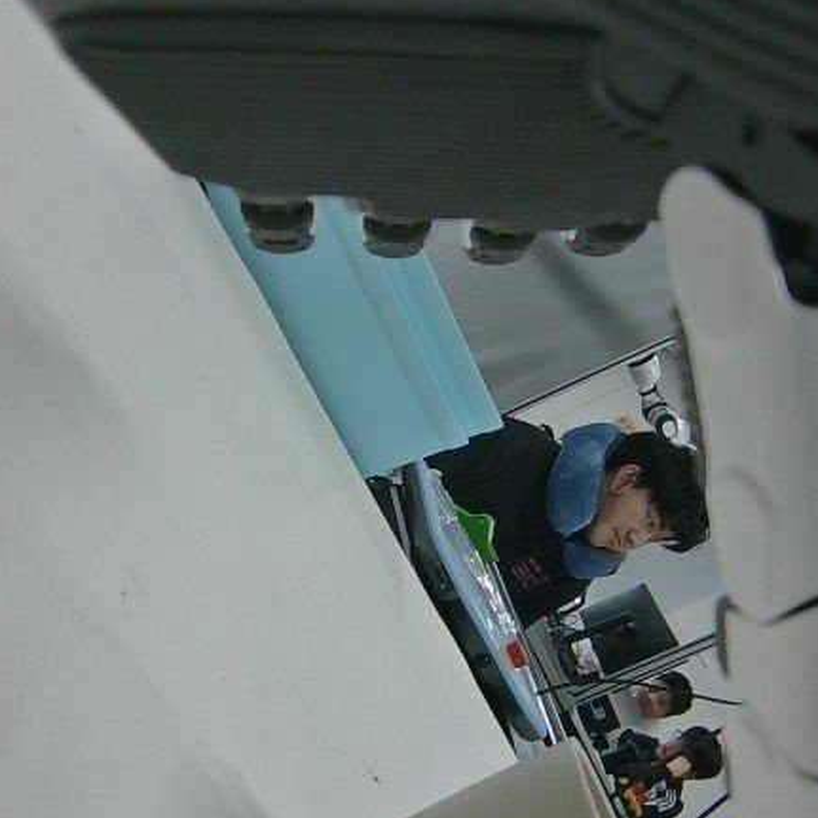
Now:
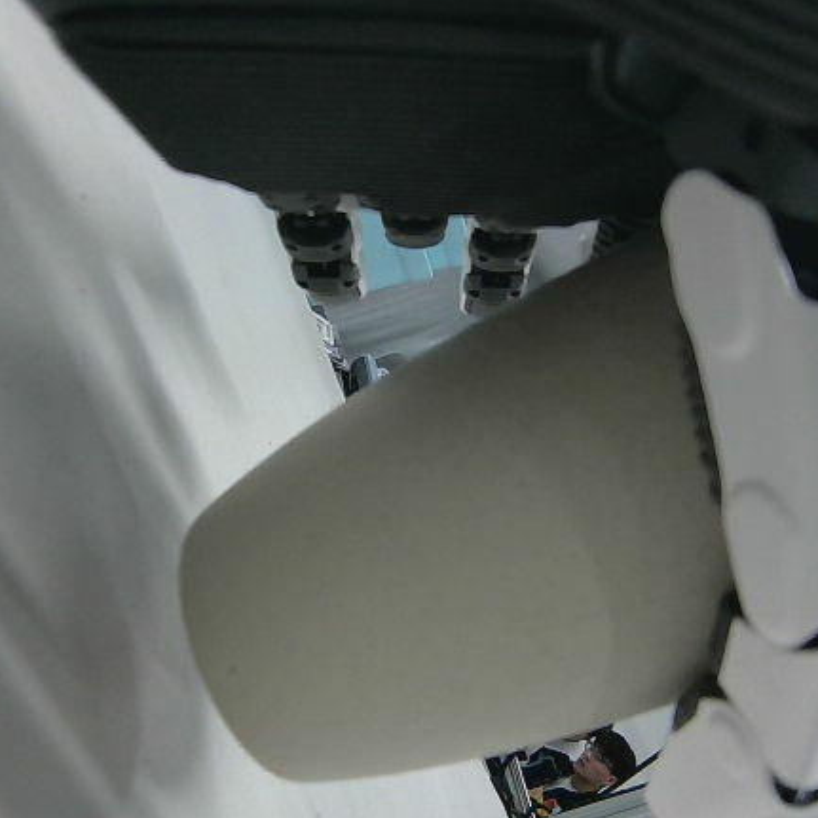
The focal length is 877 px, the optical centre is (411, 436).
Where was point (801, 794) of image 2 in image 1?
on the gripper
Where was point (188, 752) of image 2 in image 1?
out of view
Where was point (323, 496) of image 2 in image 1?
out of view
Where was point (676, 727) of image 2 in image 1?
on the gripper
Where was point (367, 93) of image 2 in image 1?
on the gripper
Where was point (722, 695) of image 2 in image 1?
on the gripper
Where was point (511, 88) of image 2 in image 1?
on the gripper
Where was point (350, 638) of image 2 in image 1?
out of view
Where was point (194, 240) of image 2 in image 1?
[285, 580]
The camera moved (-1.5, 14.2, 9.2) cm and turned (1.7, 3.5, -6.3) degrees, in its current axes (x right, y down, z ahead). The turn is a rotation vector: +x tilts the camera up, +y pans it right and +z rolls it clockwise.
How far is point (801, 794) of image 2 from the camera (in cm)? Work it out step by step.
In image 1: it moves with the camera, so can't triangulate
Depth by eye ≈ 9.6 cm
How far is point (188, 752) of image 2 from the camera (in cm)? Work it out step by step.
In image 1: out of view, so can't triangulate
Depth by eye ≈ 16.9 cm
